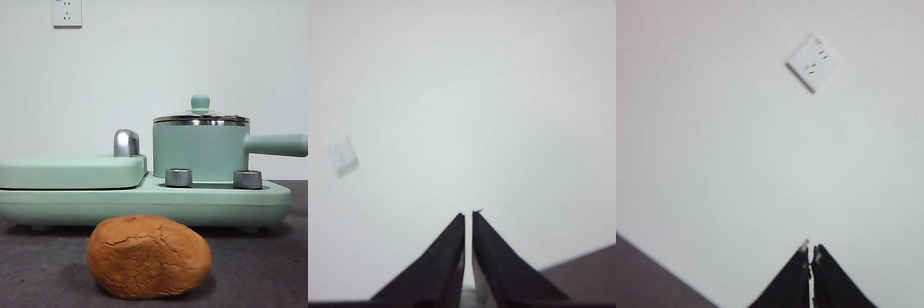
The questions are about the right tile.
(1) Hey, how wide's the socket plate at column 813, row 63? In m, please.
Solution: 0.10 m
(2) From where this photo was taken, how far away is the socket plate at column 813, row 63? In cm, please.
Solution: 78 cm
